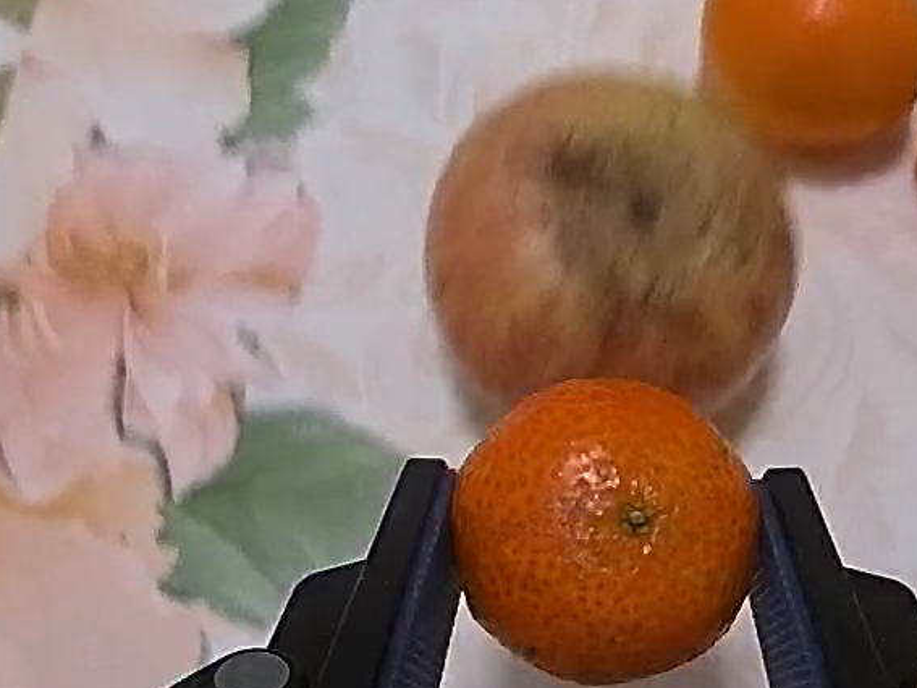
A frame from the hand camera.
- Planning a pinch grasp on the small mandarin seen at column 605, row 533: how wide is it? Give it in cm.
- 3.3 cm.
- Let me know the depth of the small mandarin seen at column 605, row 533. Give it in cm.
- 9.8 cm.
